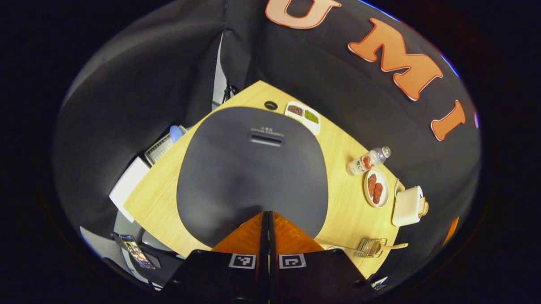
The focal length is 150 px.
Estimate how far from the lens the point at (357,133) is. The depth is 61.8 centimeters.
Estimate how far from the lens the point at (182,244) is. The depth is 21.4 centimeters.
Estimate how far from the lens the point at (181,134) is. The depth is 86.6 centimeters.
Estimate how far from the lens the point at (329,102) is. The depth is 60.5 centimeters.
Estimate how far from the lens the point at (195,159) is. The depth is 16.6 centimeters.
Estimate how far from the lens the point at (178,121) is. The depth is 82.5 centimeters.
